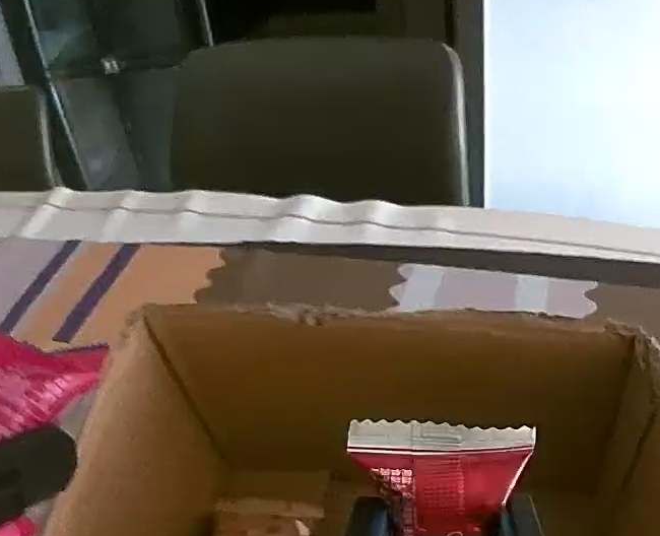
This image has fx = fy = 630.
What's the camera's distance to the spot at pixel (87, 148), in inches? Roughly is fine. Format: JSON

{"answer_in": 80}

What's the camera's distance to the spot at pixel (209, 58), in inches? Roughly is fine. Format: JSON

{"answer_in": 29}

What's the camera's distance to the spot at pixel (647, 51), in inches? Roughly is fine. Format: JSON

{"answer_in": 43}

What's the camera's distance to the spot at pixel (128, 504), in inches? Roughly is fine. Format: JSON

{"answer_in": 10}

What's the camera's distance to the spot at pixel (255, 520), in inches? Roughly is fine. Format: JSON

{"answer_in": 13}

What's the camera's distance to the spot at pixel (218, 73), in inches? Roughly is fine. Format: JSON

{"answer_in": 29}

